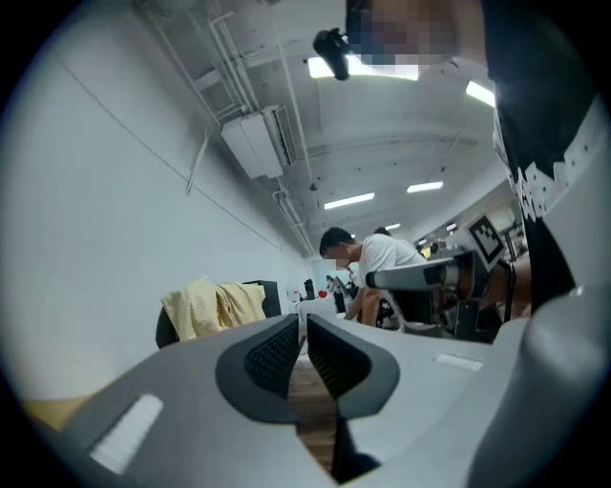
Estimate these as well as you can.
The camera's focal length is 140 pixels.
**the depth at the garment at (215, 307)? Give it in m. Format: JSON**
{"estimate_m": 0.256}

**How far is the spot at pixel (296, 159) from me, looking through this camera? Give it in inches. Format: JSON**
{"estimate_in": 79.9}

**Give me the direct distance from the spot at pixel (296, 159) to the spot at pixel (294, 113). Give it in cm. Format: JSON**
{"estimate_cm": 69.0}

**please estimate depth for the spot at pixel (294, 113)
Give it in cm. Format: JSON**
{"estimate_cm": 167.6}

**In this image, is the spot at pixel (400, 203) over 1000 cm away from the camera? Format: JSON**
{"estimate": false}

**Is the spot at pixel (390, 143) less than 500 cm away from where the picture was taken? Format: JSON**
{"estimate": true}

